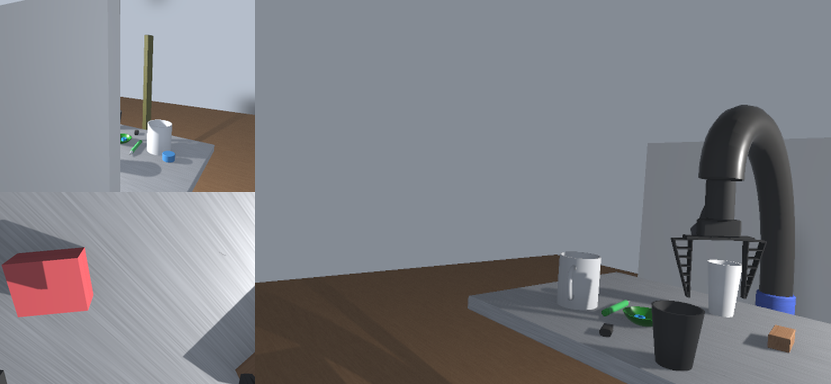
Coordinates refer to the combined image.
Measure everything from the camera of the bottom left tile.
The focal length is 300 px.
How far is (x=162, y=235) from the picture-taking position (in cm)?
17.3

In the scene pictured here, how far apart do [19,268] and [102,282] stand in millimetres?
48

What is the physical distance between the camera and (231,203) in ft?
0.541

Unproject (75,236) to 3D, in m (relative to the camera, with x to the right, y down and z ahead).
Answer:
(-0.029, -0.029, 0.175)

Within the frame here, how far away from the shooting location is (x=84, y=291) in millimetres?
163

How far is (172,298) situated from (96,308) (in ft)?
0.160

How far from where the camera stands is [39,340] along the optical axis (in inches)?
7.91

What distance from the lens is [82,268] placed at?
6.45 inches

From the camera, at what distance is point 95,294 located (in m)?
0.188

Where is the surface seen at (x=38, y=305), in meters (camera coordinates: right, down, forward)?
(-0.048, 0.010, 0.167)

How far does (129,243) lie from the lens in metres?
0.175

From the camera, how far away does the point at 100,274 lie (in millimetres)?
183

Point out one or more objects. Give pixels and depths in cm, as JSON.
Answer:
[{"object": "block", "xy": [49, 281], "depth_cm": 16.1}]
